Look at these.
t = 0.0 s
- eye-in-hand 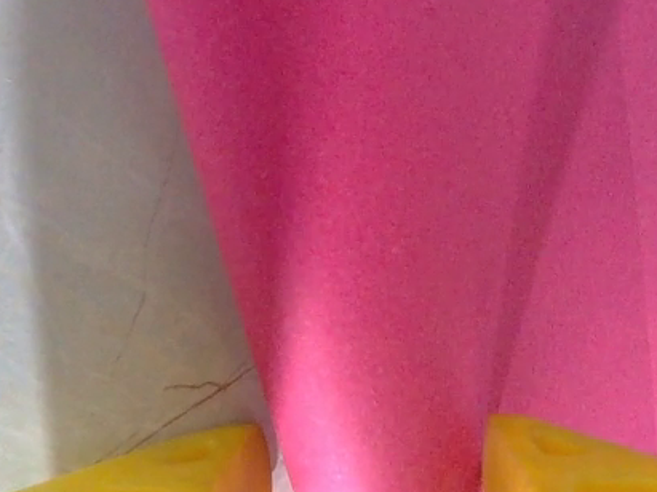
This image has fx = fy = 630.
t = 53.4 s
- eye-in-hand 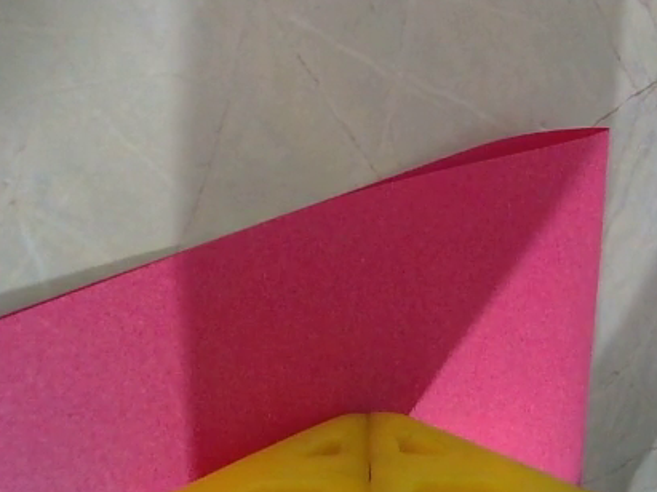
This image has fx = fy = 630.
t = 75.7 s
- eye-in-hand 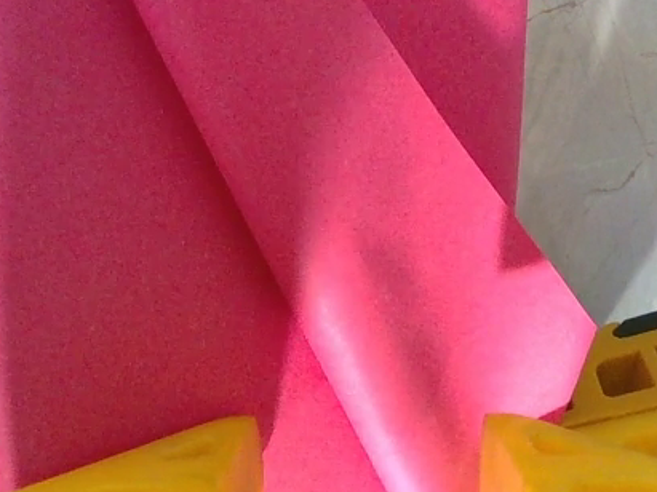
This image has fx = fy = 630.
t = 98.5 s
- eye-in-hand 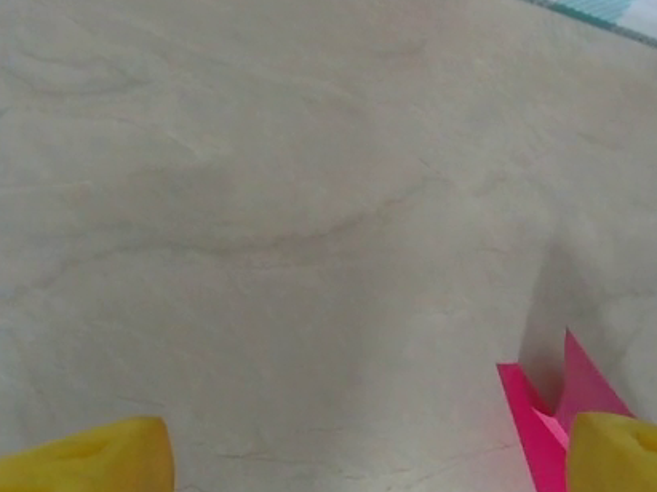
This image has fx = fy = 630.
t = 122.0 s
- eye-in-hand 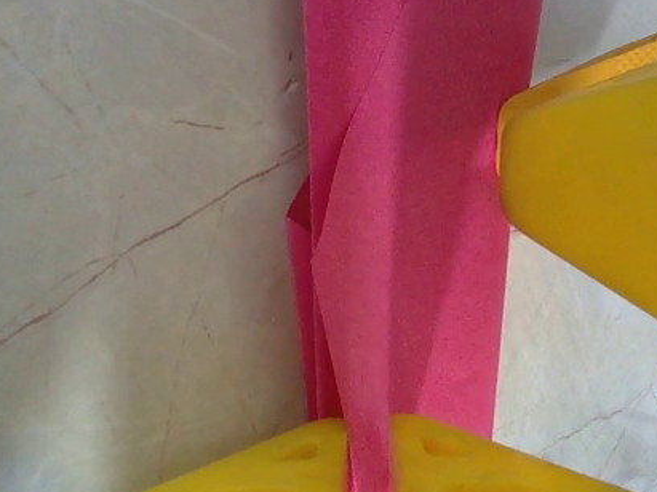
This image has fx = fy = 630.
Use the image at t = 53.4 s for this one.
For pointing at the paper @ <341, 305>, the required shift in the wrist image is up.
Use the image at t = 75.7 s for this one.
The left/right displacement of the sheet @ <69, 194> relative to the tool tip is 3 centimetres left.
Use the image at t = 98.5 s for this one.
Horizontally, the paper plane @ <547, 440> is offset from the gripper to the right.
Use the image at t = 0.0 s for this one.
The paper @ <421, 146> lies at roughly 9 centimetres from the camera.
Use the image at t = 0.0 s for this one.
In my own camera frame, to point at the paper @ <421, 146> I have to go up.
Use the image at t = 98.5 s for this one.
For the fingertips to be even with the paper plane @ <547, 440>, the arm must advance 19 centimetres.
